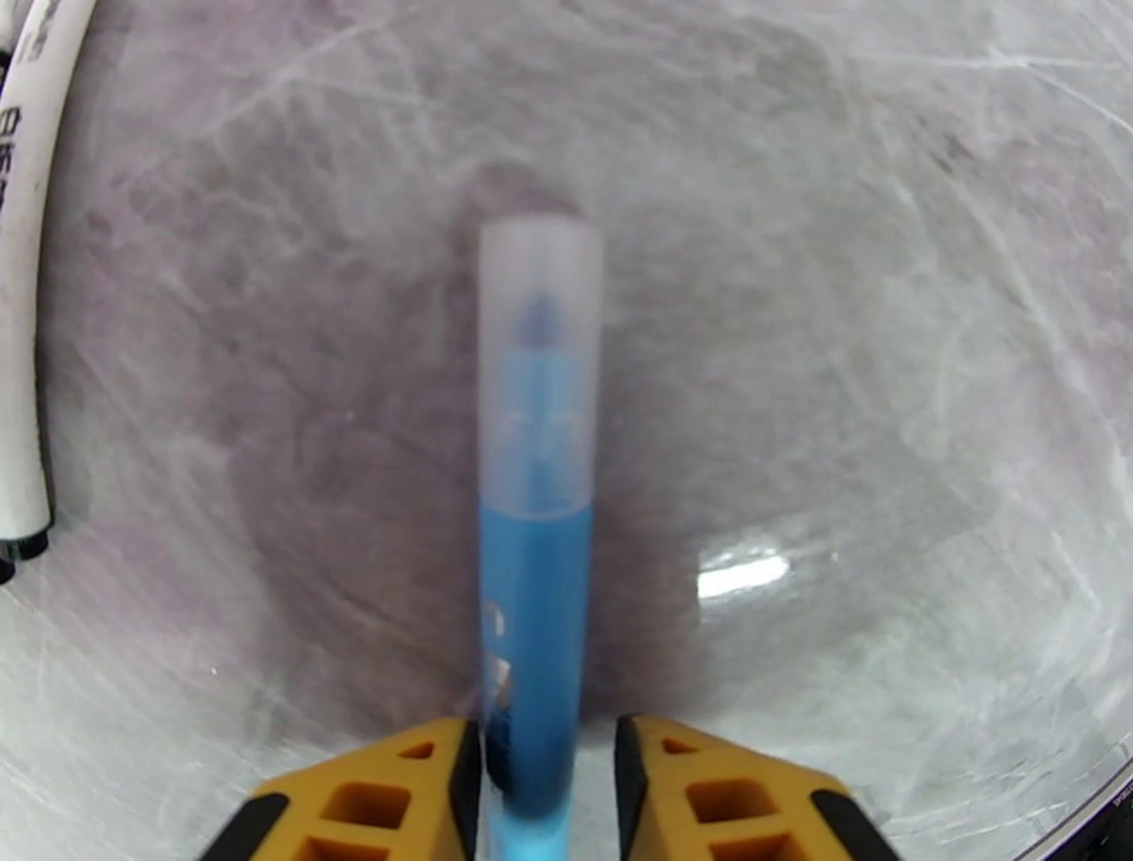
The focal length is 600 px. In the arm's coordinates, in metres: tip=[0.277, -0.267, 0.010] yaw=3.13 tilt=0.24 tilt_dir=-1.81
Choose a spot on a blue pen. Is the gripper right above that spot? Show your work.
Blue pen: at (536, 623)
Spot straight below the gripper: (567, 736)
Error right in the image ≈ -0.005 m
Error up in the image ≈ 0.029 m
Image right, in the arm's axes = (cos(yaw), sin(yaw)) = (cos(3.13), sin(3.13)) = (-1.000, 0.012)
Image up, in the arm's axes = (-sin(yaw), cos(yaw)) = (-0.012, -1.000)
Move = error right * image right + error up * image up = -0.005 * (-1.000, 0.012) + 0.029 * (-0.012, -1.000) = (0.005, -0.029) m
Goal = tip + move = (0.277, -0.267) + (0.005, -0.029) = (0.282, -0.296) m
Length of the move = sqrt(0.005^2 + (-0.029)^2) = 0.029 m
Lined up (within 0.02 m)? 0.029 >= 0.02, so no
